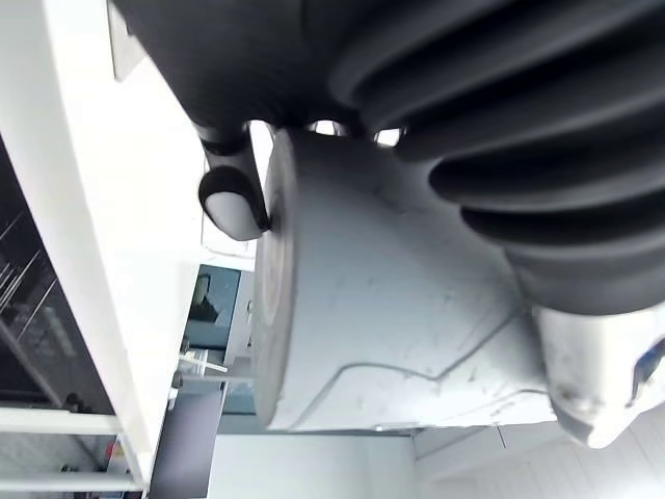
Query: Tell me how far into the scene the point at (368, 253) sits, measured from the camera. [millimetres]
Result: 77 mm
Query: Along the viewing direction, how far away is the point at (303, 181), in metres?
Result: 0.078 m
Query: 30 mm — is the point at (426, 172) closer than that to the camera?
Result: No
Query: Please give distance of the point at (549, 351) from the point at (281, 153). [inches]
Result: 3.5 in
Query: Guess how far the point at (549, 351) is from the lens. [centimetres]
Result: 8.2 cm
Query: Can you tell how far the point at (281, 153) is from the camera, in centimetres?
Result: 8.9 cm
